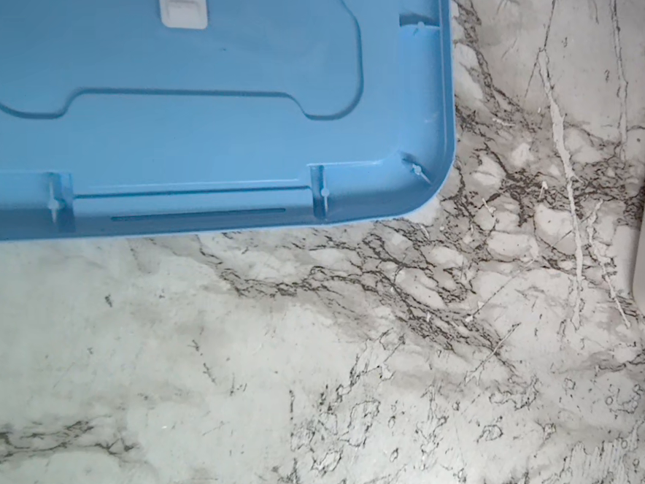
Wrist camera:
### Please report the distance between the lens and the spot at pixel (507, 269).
0.266 m

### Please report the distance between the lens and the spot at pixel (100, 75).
0.240 m

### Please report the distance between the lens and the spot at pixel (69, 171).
0.240 m

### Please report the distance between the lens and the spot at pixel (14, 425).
0.244 m

